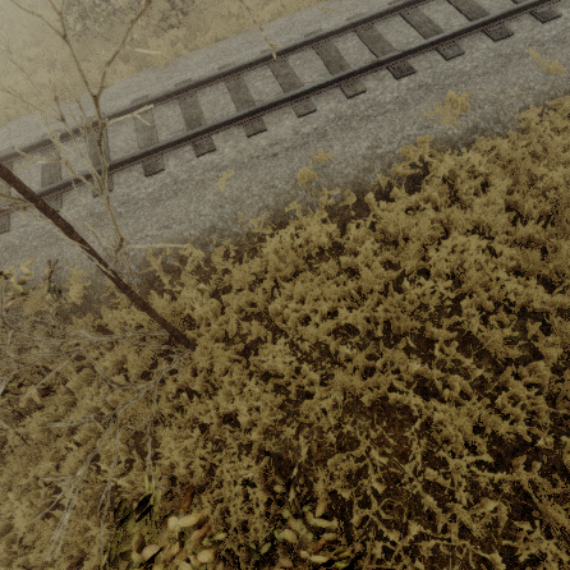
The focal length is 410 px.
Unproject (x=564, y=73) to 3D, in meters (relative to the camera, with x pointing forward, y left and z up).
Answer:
(7.06, -5.12, 3.88)

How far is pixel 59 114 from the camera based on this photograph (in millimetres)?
4066

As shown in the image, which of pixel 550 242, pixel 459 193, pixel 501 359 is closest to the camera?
pixel 501 359

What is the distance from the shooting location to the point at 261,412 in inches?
219

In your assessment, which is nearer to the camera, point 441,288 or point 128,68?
point 441,288

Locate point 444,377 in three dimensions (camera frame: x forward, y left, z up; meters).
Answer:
(5.64, -2.21, -1.27)

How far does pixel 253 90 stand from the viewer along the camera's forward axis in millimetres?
8383

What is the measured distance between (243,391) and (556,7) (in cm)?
949

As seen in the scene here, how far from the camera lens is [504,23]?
7768mm

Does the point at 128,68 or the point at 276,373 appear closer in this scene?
the point at 276,373

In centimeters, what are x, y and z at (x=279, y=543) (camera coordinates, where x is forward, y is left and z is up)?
(511, 5, -311)

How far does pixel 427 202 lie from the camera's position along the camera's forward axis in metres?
6.98

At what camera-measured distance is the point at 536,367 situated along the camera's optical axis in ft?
17.3

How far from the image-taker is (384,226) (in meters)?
6.73

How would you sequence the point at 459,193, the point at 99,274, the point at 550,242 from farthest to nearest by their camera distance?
1. the point at 99,274
2. the point at 459,193
3. the point at 550,242

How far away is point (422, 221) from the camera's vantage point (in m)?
6.20

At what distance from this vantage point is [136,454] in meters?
5.81

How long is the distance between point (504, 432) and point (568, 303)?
208 cm

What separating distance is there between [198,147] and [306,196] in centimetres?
238

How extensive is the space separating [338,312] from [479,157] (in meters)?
3.48

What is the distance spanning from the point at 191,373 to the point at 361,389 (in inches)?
101

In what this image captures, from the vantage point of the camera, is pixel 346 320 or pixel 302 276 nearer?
pixel 346 320

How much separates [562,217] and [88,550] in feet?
25.7
